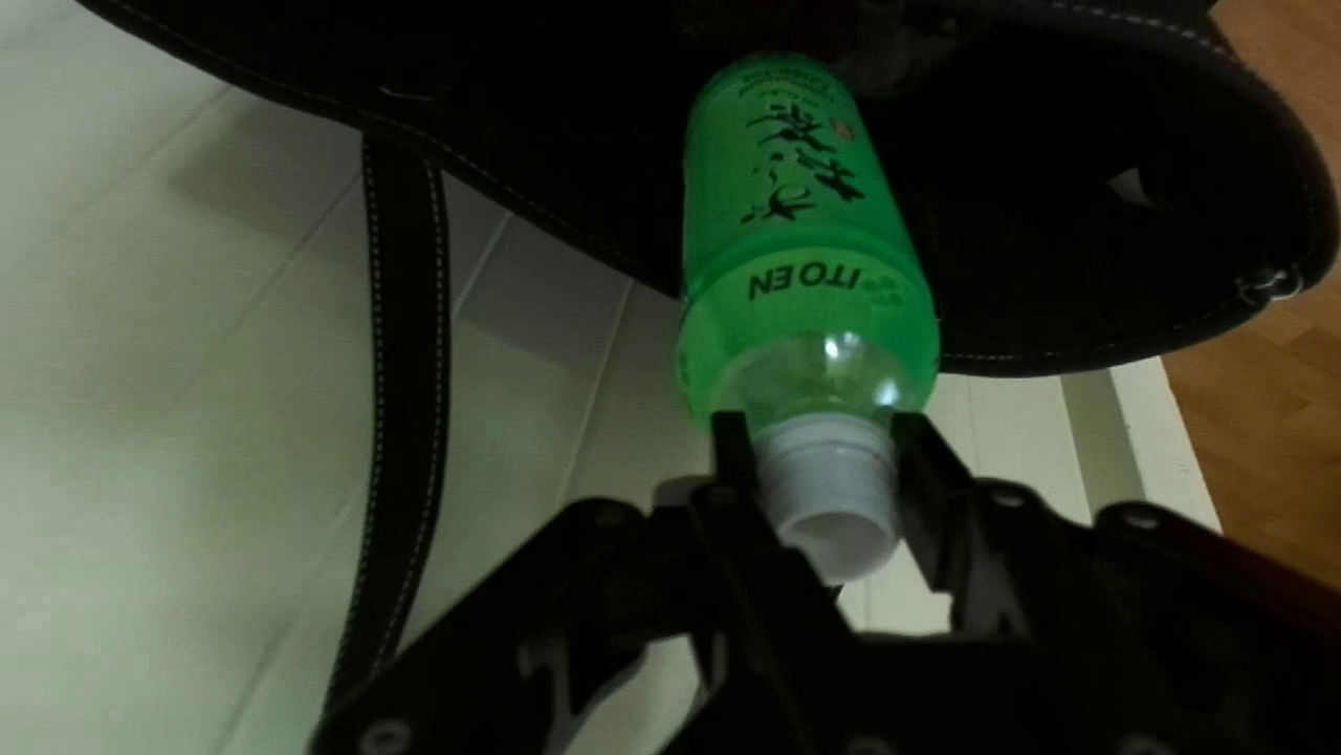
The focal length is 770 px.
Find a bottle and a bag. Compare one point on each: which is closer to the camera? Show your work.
Bottle: at (808, 349), depth: about 16.3 cm
Bag: at (1105, 171), depth: about 37.2 cm
Compare the depths: 16.3 < 37.2
Answer: bottle
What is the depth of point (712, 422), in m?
0.159
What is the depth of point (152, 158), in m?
0.395
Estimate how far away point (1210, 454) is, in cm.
135.6
